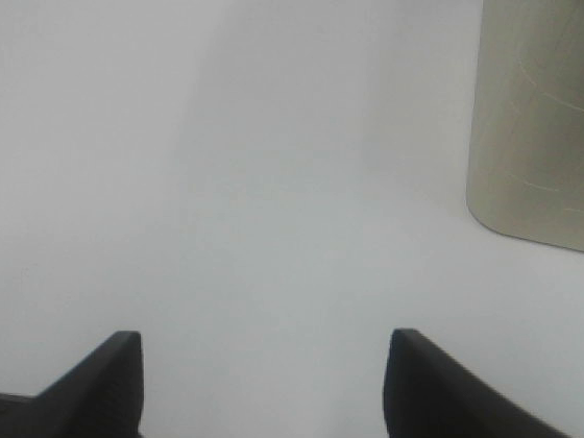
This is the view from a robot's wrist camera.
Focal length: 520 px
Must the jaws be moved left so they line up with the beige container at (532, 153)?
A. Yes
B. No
B. No
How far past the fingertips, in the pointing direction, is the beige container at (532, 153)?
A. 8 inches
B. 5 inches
A. 8 inches
